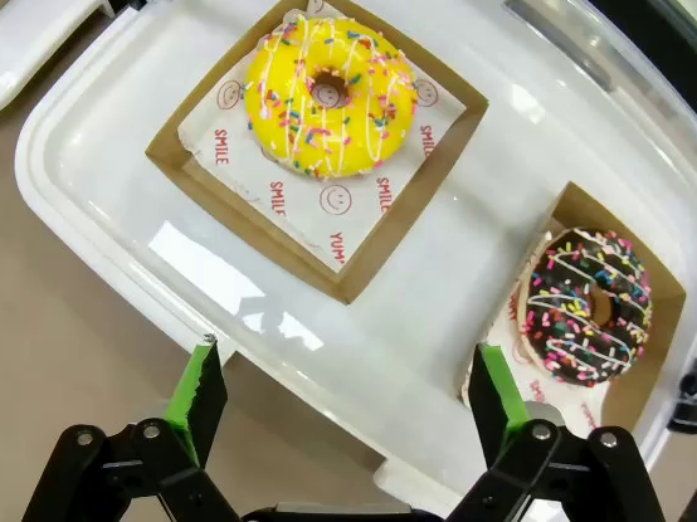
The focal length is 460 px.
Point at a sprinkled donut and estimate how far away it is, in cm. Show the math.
Location: (331, 94)
Endpoints: (256, 58), (403, 137)
Size in the image = sqrt((403 - 256)**2 + (137 - 58)**2) = 167 px
Actual size ~ 8.9 cm
Depth = focal length * actual size / size in the image = 460 * 8.9 / 167 = 24.5 cm
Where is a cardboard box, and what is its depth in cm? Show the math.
Location: (166, 151)
Endpoints: (221, 58), (420, 210)
Size in the image = sqrt((420 - 221)**2 + (210 - 58)**2) = 250 px
Actual size ~ 13.5 cm
Depth = focal length * actual size / size in the image = 460 * 13.5 / 250 = 24.8 cm
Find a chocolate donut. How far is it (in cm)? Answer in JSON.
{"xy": [585, 292], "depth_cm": 22.3}
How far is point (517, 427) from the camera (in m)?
0.099
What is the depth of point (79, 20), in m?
0.239
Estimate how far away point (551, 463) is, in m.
0.086
